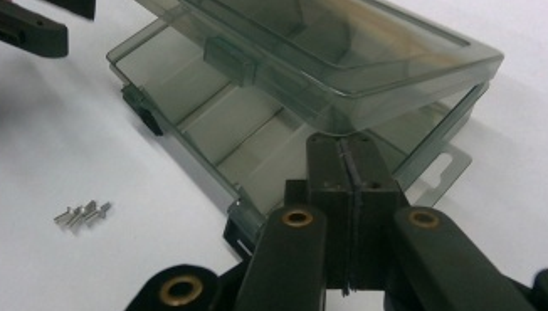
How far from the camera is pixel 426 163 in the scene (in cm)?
16.1

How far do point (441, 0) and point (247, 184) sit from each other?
20.9 cm

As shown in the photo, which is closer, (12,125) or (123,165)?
(123,165)

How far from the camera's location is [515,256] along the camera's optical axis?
0.164 m

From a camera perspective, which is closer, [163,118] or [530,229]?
[530,229]

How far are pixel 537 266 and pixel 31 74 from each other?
1.255ft

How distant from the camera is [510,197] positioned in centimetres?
17.8

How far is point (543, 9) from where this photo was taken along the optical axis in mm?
234

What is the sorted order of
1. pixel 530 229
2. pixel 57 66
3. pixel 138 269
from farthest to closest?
pixel 57 66
pixel 138 269
pixel 530 229

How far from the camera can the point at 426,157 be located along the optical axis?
0.161 metres

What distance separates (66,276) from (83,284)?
13 millimetres

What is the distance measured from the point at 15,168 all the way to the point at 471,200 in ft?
0.966

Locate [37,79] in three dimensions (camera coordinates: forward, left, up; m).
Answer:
(0.316, 0.195, 0.063)

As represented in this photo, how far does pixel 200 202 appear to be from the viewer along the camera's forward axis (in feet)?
0.722

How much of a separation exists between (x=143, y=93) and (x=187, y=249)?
95mm

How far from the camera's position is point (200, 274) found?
61mm

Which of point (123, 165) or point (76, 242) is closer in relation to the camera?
point (76, 242)

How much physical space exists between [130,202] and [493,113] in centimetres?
22.5

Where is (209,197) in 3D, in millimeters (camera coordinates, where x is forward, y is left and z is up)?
(220, 38, -25)

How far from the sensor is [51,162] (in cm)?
26.4

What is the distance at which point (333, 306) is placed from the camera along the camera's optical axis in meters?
0.173

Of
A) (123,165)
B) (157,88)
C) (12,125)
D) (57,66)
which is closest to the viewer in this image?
(157,88)

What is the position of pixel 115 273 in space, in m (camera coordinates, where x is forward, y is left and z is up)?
(0.210, 0.087, -0.065)
